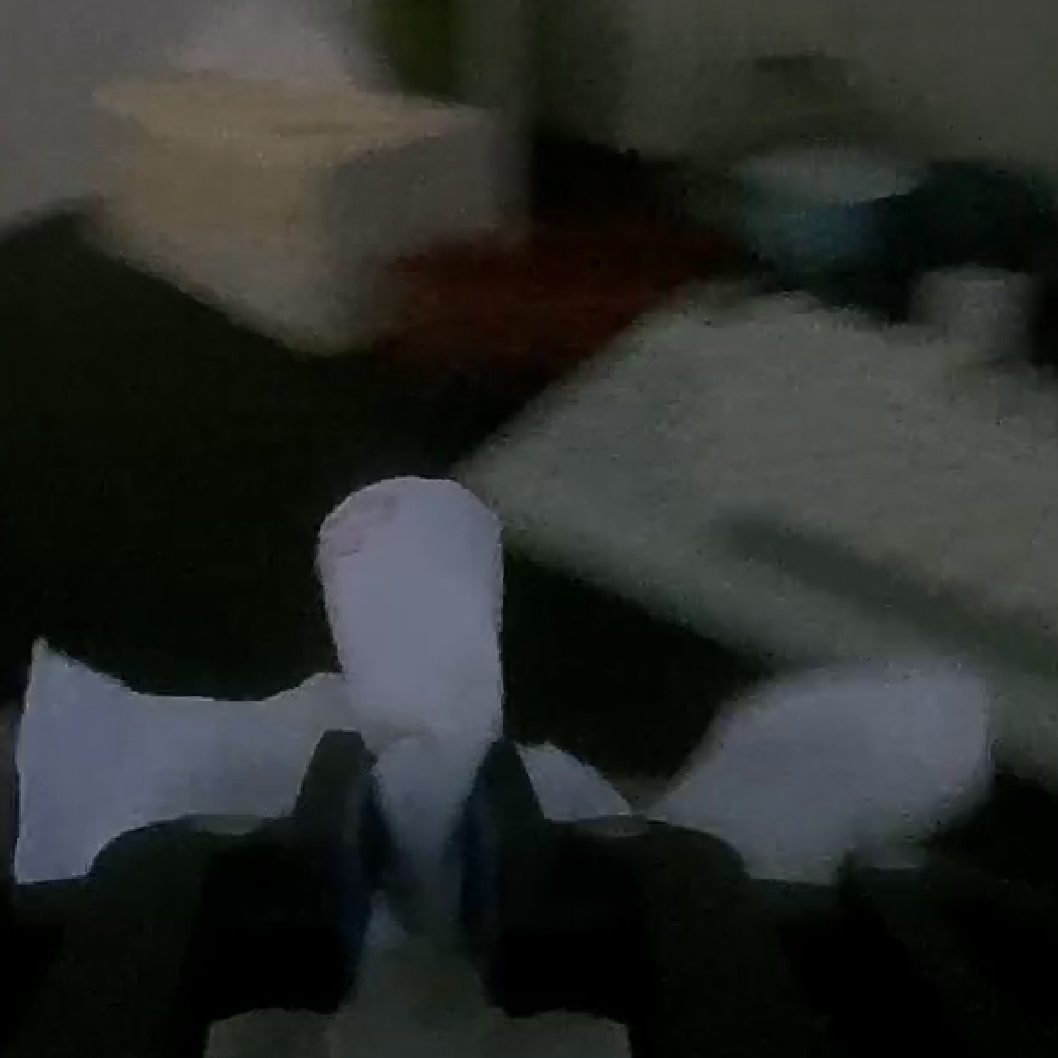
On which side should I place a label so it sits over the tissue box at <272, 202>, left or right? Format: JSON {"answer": "left"}
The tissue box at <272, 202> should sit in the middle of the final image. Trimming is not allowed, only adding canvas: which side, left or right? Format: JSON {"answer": "left"}
